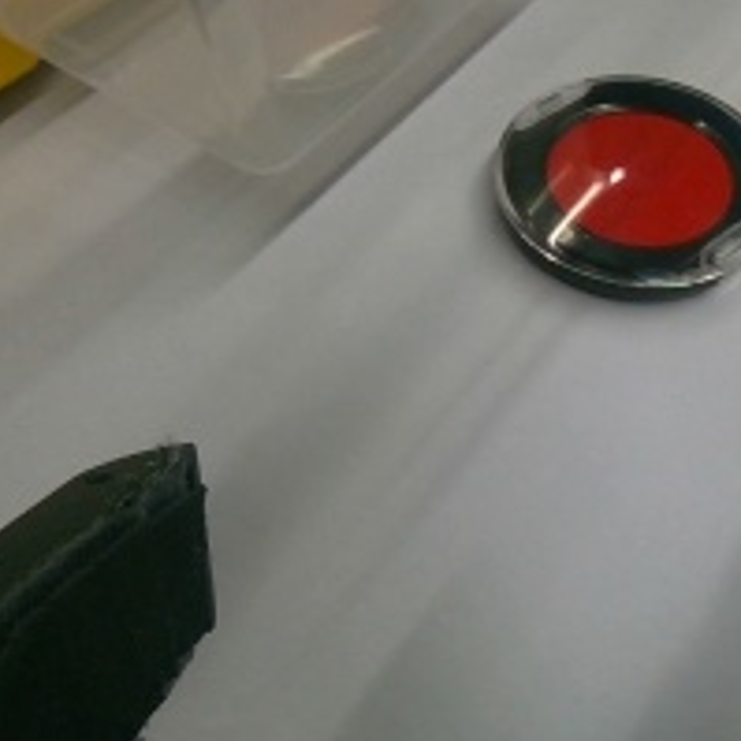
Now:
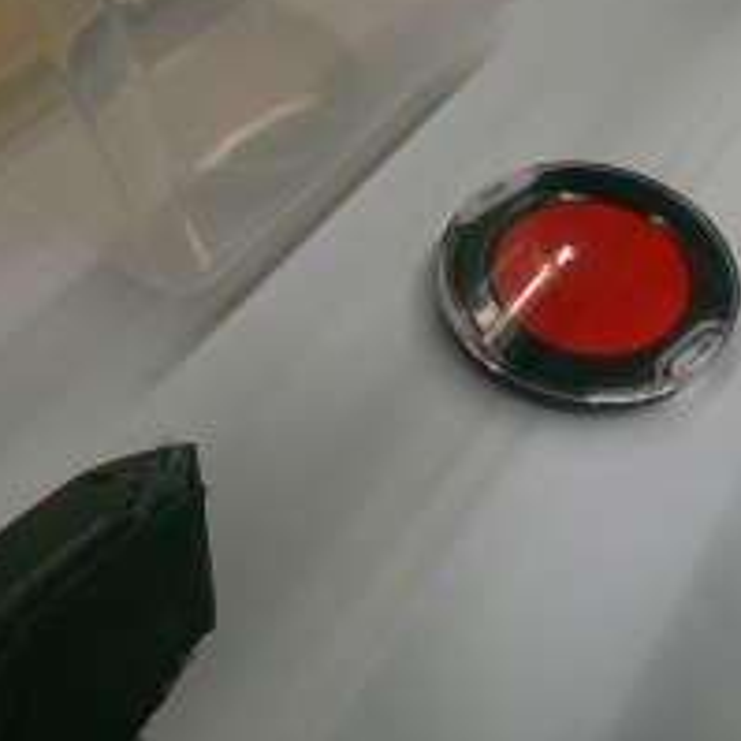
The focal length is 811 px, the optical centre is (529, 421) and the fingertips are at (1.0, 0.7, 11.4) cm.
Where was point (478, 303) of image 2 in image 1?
[533, 200]
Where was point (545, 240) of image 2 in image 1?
[596, 145]
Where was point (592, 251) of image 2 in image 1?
[641, 155]
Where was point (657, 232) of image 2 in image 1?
[701, 137]
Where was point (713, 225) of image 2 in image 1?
out of view
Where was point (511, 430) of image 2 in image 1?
[562, 316]
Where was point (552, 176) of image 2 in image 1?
[603, 89]
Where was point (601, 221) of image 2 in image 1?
[649, 129]
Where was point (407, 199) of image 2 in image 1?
[468, 112]
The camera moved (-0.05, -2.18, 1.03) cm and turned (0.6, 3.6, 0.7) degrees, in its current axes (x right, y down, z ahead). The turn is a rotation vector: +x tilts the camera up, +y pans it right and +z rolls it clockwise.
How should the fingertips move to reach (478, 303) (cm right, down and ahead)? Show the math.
Match in image 1: (533, 200)
Lens distortion: small
With the camera's turn undone = (533, 200) rotated by (-0.6, -3.6, -0.7) degrees = (479, 209)
Parallax in y = 209 - 303 = -94 px
Pixels from centre = 209 - 421 = -212 px
Depth = (focal length · move down - pixels from centre · move ahead) / parallax = (811 · (-2.18) - (-212) · 1.03) / (-94) = (-1767.98 - (-218.36)) / (-94) = -1549.62 / (-94) = 16.5 cm
Right of the camera = (x - centre x) · depth / focal length = (478 - 529) · 16.5 / 811 = -1.0 cm
Down from the camera = (y - centre y) · depth / focal length = (303 - 421) · 16.5 / 811 = -2.4 cm
From the fingertips = (right, down, depth) - fingertips = (-1.0, -2.4, 16.5) - (1.0, 0.7, 11.4) = (-2.0, -3.1, 5.1) cm
Between the fingers? no
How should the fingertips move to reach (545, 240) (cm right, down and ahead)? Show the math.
Match in image 1: (596, 145)
Lens distortion: small
With the camera's turn undone = (596, 145) rotated by (-0.6, -3.6, -0.7) degrees = (541, 155)
Parallax in y = 155 - 240 = -85 px
Pixels from centre = 155 - 421 = -266 px
Depth = (focal length · move down - pixels from centre · move ahead) / parallax = (811 · (-2.18) - (-266) · 1.03) / (-85) = (-1767.98 - (-273.98)) / (-85) = -1494 / (-85) = 17.6 cm
Right of the camera = (x - centre x) · depth / focal length = (545 - 529) · 17.6 / 811 = 0.3 cm
Down from the camera = (y - centre y) · depth / focal length = (240 - 421) · 17.6 / 811 = -3.9 cm
From the fingertips = (right, down, depth) - fingertips = (0.3, -3.9, 17.6) - (1.0, 0.7, 11.4) = (-0.7, -4.6, 6.2) cm
Between the fingers? no
